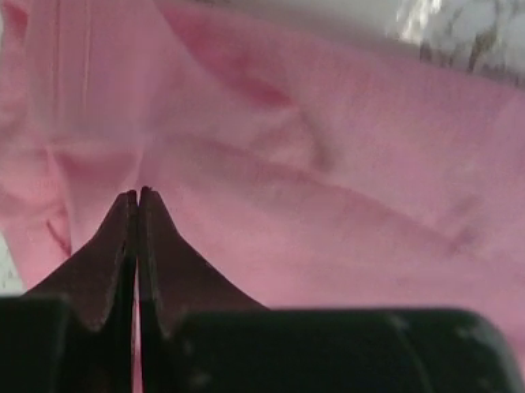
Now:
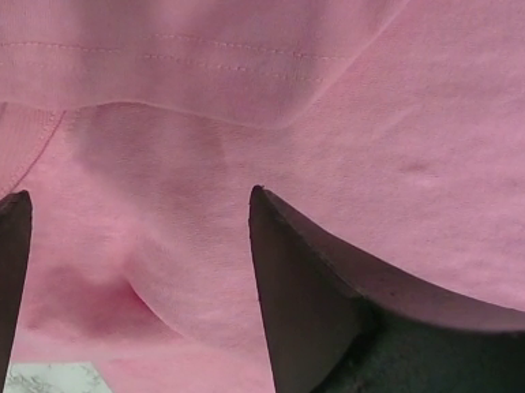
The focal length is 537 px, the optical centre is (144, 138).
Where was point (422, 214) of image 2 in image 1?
out of view
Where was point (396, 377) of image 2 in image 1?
on the gripper
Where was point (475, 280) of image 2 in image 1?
out of view
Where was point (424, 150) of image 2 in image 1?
out of view
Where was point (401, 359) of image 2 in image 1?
on the gripper
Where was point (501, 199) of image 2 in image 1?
out of view
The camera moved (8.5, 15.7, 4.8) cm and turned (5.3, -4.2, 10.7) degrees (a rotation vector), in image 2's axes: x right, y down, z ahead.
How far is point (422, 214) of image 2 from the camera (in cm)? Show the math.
In image 1: out of view, so can't triangulate
Depth: about 17.0 cm
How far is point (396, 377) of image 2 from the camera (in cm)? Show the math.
In image 1: it moves with the camera, so can't triangulate
Depth: about 6.3 cm
